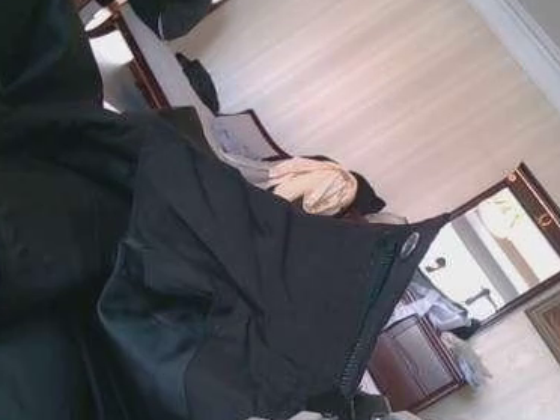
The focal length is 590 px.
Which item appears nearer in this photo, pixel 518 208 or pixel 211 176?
pixel 211 176

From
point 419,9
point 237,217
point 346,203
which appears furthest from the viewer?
point 419,9

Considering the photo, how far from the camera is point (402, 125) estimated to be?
401.0cm

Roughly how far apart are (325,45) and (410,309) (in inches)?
86.01

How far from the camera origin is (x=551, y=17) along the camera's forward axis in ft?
12.03

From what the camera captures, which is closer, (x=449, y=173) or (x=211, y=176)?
(x=211, y=176)

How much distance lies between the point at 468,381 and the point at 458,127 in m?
1.73

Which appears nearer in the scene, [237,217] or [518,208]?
[237,217]

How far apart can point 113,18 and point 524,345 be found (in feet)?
10.84

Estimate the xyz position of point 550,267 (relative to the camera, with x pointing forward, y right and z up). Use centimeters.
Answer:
(340.0, 160.6, -33.7)

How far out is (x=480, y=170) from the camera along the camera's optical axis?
3755 mm

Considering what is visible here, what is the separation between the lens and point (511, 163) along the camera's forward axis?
3.71m

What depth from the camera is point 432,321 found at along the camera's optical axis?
3.11 metres

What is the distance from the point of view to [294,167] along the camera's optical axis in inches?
127.98

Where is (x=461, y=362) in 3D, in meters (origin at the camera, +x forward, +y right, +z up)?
(2.986, 0.951, -0.797)

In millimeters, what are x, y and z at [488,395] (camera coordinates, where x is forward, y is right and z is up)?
(3325, 1229, -1090)

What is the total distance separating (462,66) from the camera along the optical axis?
4015 mm

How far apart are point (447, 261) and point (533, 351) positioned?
0.73 m

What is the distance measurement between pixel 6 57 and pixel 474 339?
3.44m

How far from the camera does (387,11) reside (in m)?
4.32

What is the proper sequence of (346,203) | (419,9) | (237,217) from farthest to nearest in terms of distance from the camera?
(419,9) → (346,203) → (237,217)

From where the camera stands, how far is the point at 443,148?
3.88 metres

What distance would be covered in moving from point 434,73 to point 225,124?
4.832 ft
